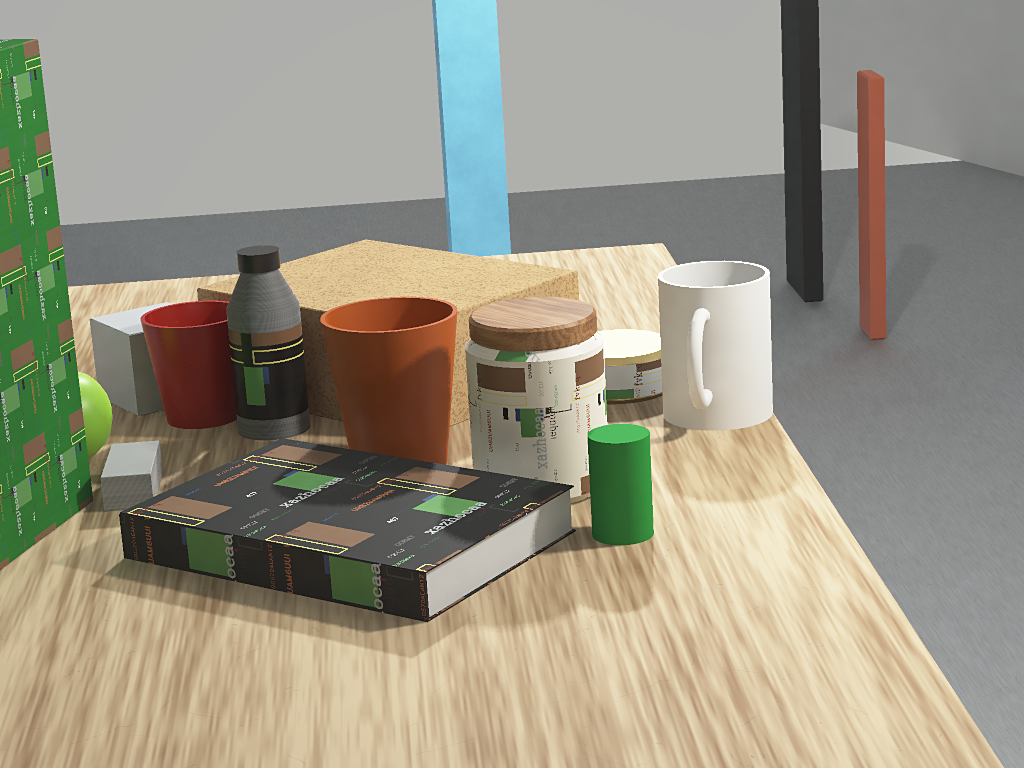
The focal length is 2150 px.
Question: Determine whether the surface at (x=850, y=368) or the jar at (x=535, y=389) is closer to the camera. Tell me briefly.
Answer: The nearer one is the jar at (x=535, y=389).

Question: Which lies at the greater depth: the bottle at (x=266, y=349) or the surface at (x=714, y=585)? Tell me briefly.
Answer: The bottle at (x=266, y=349) is further away.

Question: nearer the camera? the surface at (x=340, y=217) or the cup at (x=394, y=374)
Tell me briefly.
Answer: Looks like the cup at (x=394, y=374).

Question: So how far is the cup at (x=394, y=374) from the jar at (x=535, y=389)? A rough figure will do. Tell me briefly.
Answer: Somewhere around 0.1 m.

Question: Using depth, how far is the bottle at (x=266, y=349) from the mug at (x=715, y=345)? A rough figure will do. Tell me briefly.
Answer: About 0.3 m.

Question: What's the distance between the surface at (x=714, y=585) and the surface at (x=61, y=419)? A rough figure will do. Tell me briefly.
Answer: It comes to 0.4 m.

